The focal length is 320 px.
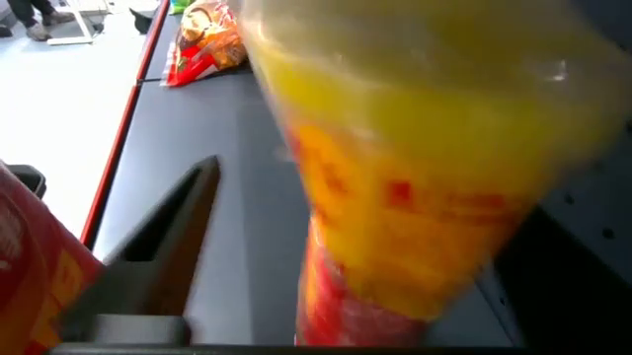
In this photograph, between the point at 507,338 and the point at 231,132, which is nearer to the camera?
the point at 507,338

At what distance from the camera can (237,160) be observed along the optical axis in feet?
1.043

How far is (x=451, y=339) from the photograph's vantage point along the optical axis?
215 mm

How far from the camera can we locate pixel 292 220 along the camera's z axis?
264 mm

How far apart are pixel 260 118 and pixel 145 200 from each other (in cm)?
14.2

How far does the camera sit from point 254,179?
0.297m

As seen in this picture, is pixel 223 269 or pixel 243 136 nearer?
pixel 223 269

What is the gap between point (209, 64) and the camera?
0.438m

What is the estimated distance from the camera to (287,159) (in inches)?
12.24

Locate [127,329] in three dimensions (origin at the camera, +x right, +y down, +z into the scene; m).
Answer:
(-0.036, 0.029, 0.061)

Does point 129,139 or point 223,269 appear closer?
point 223,269

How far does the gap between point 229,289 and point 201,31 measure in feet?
1.138

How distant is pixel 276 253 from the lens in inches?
9.66

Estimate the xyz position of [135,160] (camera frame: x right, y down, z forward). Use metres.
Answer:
(-0.185, -0.017, 0.334)

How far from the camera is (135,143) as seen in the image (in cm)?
35.2

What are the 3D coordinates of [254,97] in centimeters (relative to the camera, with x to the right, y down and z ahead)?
(-7.2, -9.4, 38.5)

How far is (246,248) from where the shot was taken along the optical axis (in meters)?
0.252

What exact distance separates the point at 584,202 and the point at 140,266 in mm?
214

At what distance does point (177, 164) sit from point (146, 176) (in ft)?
0.101

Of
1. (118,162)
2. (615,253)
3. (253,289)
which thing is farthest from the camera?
(118,162)

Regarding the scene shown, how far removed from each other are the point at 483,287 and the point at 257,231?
176mm

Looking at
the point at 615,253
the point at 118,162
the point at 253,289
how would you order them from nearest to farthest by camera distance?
the point at 615,253
the point at 253,289
the point at 118,162
